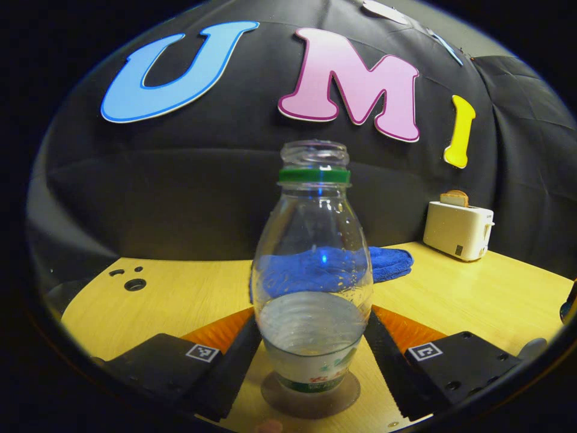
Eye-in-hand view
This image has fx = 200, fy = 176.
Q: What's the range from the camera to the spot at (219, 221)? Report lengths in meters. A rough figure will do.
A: 0.40
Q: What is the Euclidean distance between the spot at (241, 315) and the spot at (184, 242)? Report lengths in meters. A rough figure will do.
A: 0.34
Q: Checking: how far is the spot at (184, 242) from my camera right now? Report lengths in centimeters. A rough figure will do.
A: 39
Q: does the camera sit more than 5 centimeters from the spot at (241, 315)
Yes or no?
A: Yes
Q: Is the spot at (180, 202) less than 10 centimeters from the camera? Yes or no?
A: No
